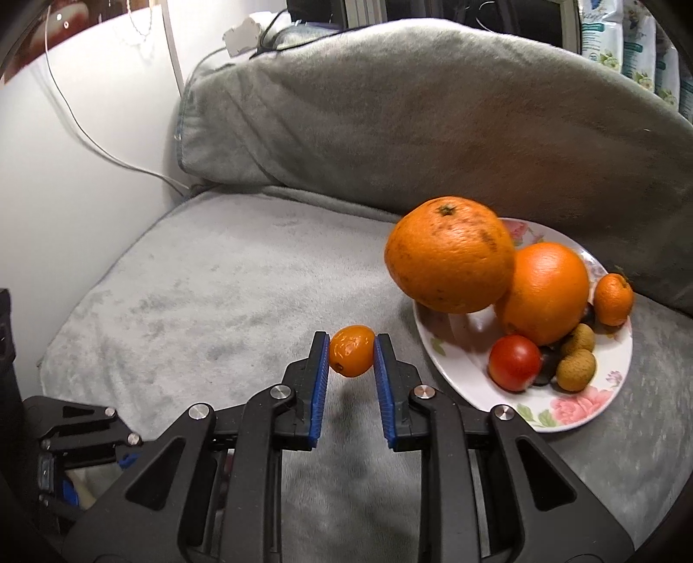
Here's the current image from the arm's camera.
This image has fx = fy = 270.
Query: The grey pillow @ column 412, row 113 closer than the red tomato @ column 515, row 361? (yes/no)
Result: No
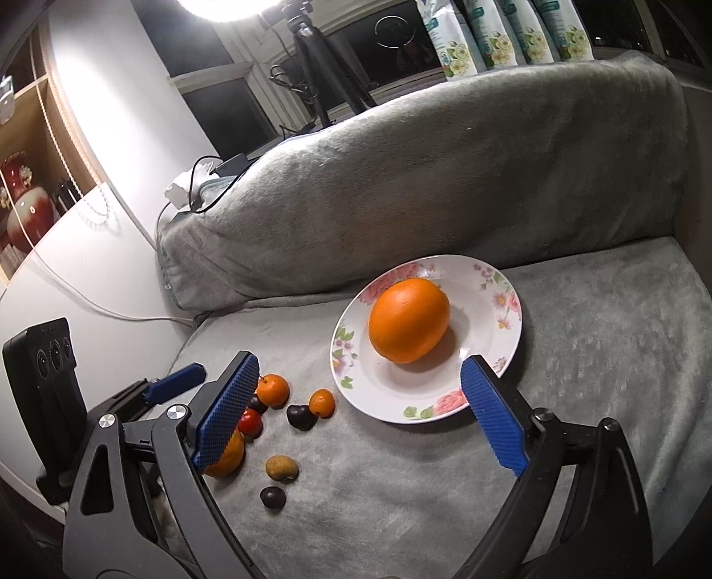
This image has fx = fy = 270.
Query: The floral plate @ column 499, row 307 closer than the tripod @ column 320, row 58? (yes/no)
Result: Yes
